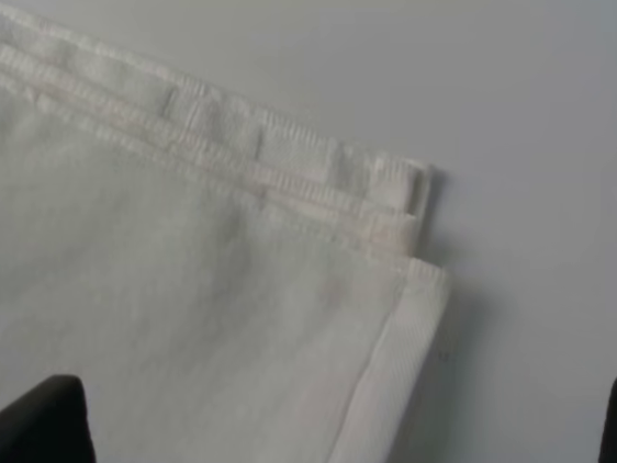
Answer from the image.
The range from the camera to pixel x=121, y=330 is 9.8in.
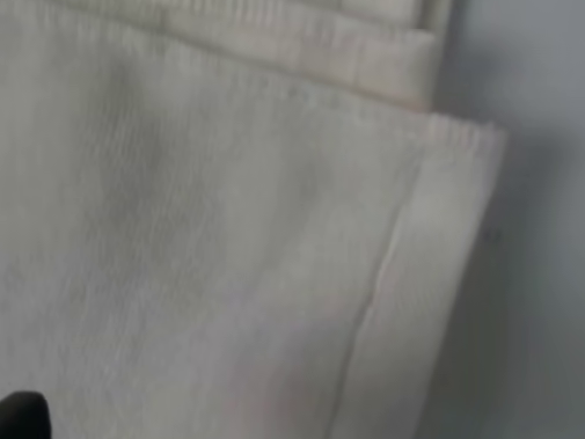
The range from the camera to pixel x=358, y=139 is 6.6in.
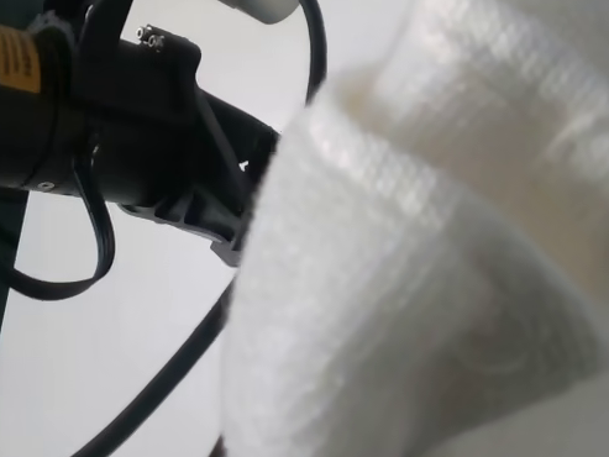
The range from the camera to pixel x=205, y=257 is 16.5in.
